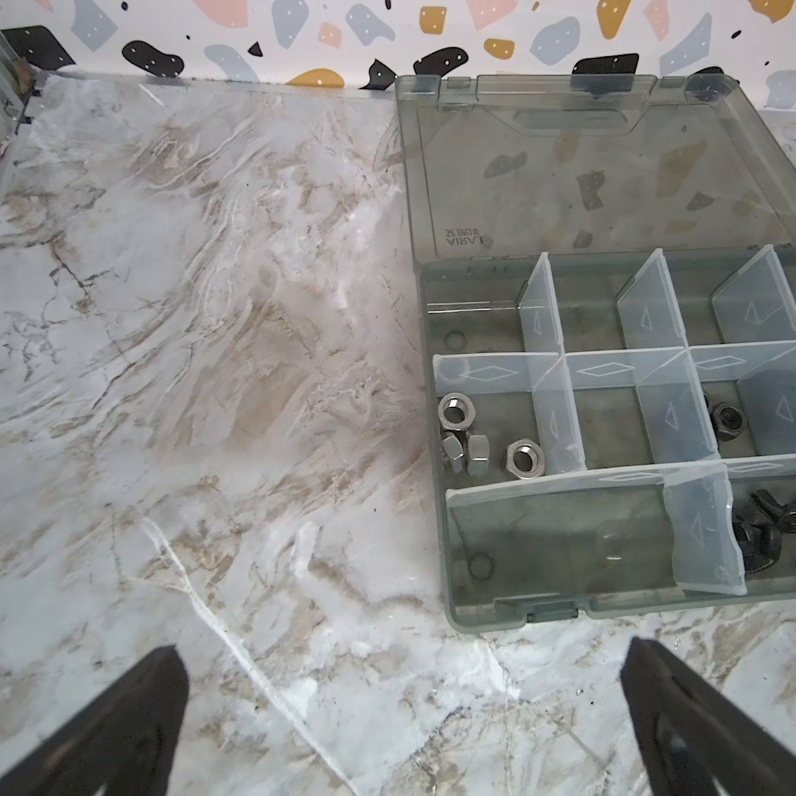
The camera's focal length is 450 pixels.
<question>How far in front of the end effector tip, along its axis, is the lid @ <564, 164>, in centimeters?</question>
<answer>35 cm</answer>
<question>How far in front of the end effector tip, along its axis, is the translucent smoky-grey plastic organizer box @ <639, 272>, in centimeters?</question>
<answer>24 cm</answer>
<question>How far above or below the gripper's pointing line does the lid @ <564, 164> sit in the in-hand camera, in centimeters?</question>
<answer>up by 10 cm</answer>
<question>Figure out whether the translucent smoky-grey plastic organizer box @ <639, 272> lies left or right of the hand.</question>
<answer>right</answer>
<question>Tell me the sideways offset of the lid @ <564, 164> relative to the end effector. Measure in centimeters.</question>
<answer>right by 13 cm</answer>
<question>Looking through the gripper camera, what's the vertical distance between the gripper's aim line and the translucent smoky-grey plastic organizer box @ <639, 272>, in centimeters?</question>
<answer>up by 4 cm</answer>
